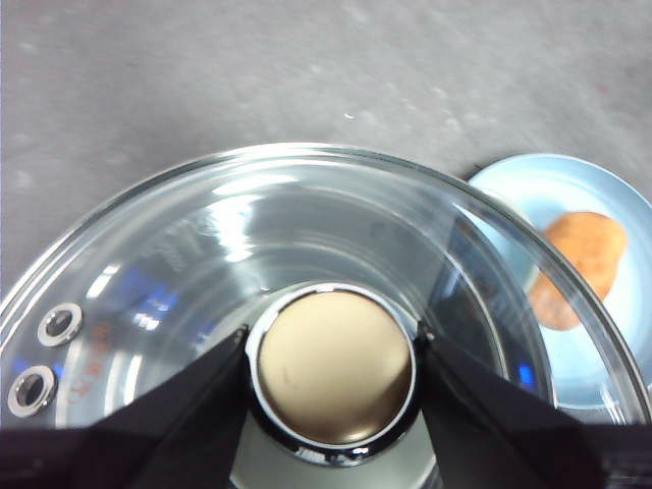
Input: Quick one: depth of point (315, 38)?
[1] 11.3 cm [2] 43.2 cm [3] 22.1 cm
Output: 2
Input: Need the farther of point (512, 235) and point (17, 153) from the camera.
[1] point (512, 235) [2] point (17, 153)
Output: 2
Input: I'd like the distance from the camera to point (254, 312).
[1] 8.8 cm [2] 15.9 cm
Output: 2
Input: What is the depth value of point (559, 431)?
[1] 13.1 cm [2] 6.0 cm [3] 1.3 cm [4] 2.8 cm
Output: 2
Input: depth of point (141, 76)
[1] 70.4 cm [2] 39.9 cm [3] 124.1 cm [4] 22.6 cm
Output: 2
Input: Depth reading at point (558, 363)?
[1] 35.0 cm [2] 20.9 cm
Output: 1
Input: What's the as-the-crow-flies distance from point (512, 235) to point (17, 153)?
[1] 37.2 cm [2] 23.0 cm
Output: 1
